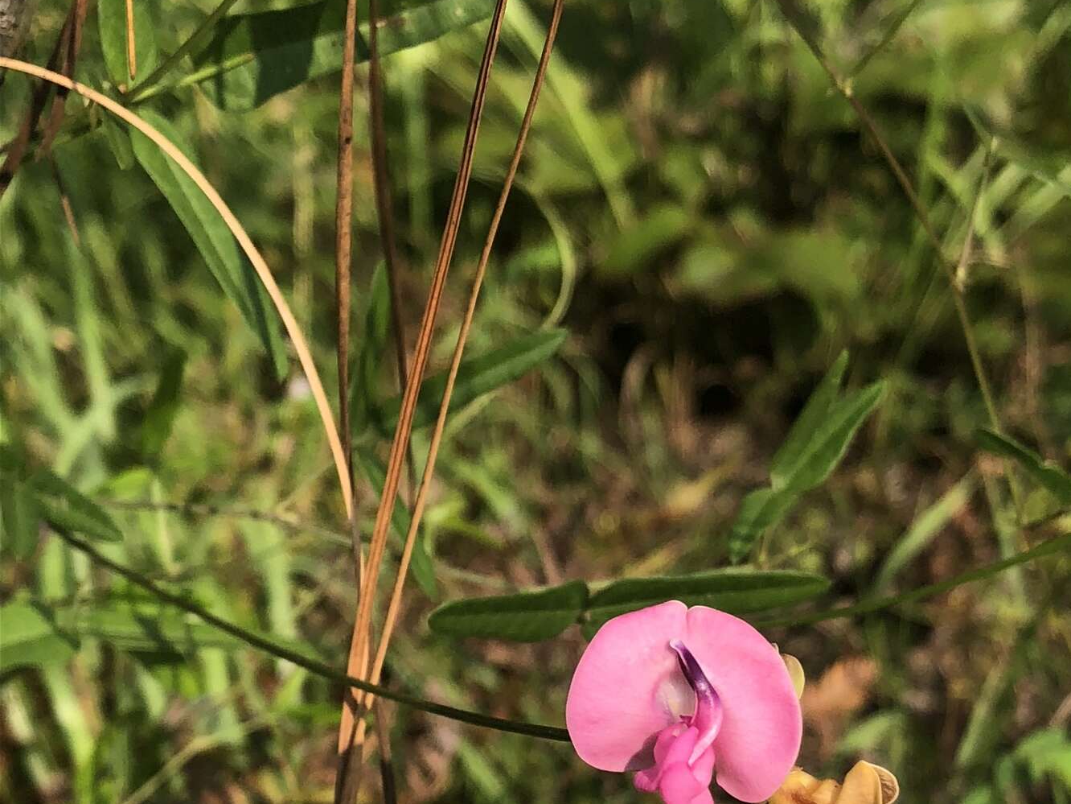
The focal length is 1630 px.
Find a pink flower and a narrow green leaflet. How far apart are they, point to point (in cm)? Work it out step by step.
Pink flower: pixel (685, 707), depth ≈ 17.5 cm
Narrow green leaflet: pixel (322, 35), depth ≈ 19.3 cm
Difference across the image ≈ 8.9 cm
Depth difference = 19.3 - 17.5 = 1.8 cm
Straight-line distance = √(difference across the image² + depth difference²) = √(8.9² + 1.8²) = 9.1 cm
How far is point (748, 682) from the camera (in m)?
0.167
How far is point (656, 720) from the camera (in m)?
0.174
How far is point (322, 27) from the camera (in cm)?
19.3
